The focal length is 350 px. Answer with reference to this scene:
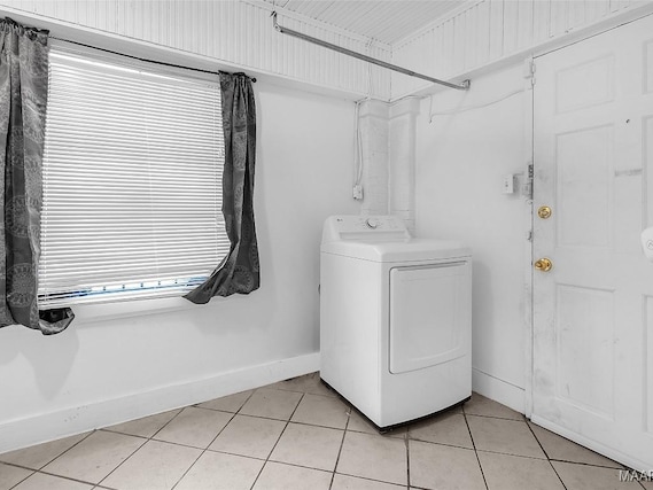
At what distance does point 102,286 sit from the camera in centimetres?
193

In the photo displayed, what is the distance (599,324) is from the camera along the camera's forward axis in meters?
1.70

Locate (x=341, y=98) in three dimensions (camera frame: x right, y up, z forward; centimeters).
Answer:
(12, 114, 272)

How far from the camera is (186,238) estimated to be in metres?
2.14

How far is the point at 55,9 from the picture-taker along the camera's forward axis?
1.69m

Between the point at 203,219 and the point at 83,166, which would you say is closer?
the point at 83,166

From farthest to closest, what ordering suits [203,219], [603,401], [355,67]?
1. [355,67]
2. [203,219]
3. [603,401]

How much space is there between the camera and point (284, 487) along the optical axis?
148 cm

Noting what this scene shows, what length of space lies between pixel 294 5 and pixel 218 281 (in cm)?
186

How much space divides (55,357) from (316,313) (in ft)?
5.18

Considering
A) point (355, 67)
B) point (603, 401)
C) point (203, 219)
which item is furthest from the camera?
point (355, 67)

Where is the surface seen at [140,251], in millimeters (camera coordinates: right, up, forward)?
(-1061, -40, 2004)

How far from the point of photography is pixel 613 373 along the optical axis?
1.65m

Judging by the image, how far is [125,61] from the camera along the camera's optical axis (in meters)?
1.95

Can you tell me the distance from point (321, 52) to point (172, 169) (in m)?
1.33

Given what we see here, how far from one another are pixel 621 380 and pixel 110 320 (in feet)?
8.50

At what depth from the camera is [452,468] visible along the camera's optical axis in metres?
1.59

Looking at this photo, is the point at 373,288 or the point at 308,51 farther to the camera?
the point at 308,51

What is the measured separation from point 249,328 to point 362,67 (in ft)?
6.90

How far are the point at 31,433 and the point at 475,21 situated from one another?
3368 mm

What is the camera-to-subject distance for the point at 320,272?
8.16 feet

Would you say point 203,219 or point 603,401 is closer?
point 603,401

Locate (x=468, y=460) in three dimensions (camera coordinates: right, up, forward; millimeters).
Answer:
(666, -1010, 1646)
